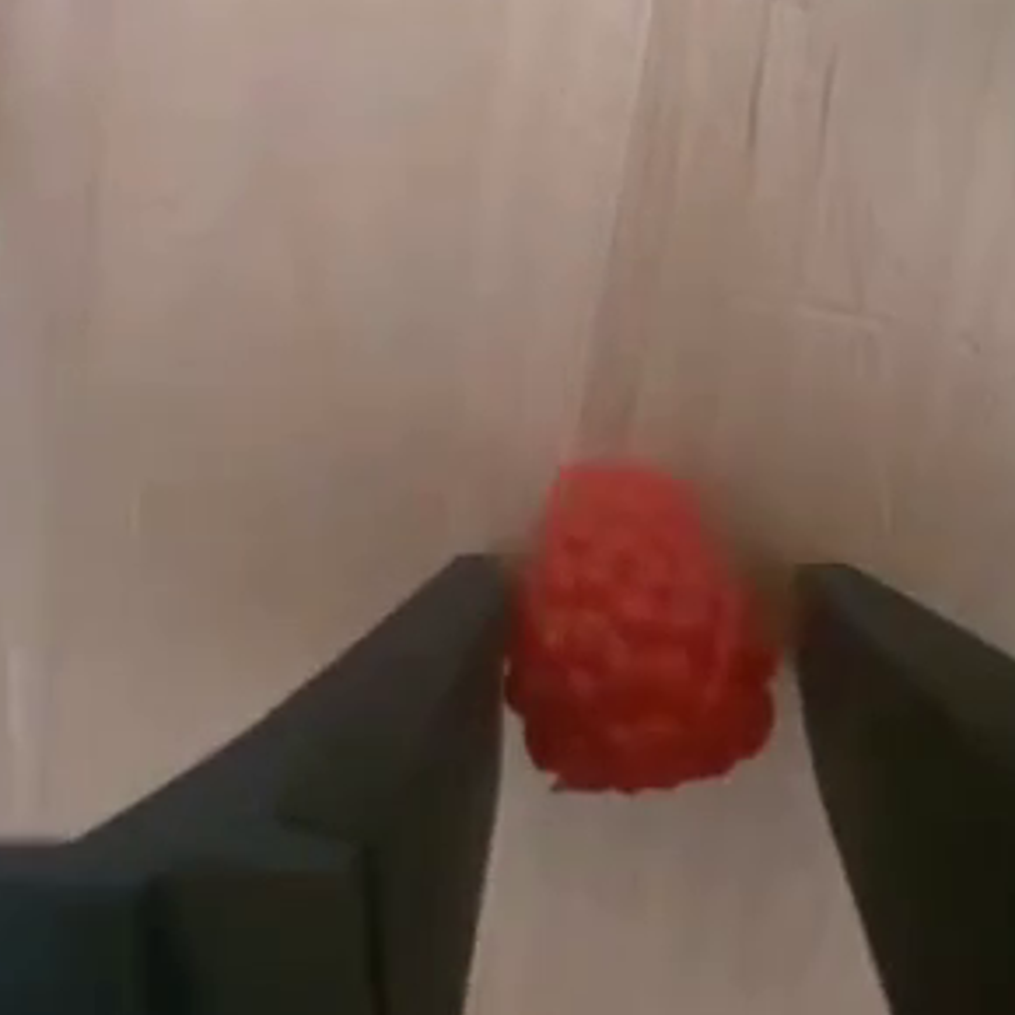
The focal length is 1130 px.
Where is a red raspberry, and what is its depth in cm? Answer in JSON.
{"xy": [642, 659], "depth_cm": 8.7}
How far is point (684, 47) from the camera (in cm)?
9.5
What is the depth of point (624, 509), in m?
0.095
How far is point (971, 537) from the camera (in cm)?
10.1
